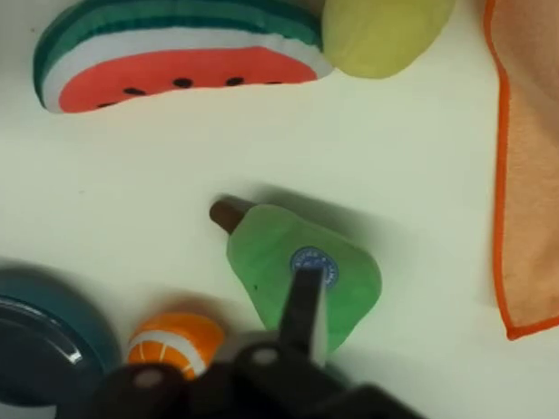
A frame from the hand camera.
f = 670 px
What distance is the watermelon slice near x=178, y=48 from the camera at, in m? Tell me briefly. The z-distance from the camera to the watermelon slice near x=178, y=48 is 0.280 metres.
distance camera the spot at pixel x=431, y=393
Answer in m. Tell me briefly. From the lens, the spot at pixel x=431, y=393 is about 0.396 metres away.
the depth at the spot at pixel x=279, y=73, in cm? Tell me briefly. The estimated depth of the spot at pixel x=279, y=73 from the camera is 29.8 centimetres.
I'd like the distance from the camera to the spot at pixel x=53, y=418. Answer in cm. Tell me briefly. From the viewpoint of this photo, the spot at pixel x=53, y=418 is 37.8 centimetres away.
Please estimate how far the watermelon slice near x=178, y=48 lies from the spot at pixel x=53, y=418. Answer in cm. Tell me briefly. From the watermelon slice near x=178, y=48 to the spot at pixel x=53, y=418 it is 21.8 centimetres.
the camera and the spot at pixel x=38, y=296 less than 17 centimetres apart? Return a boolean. false
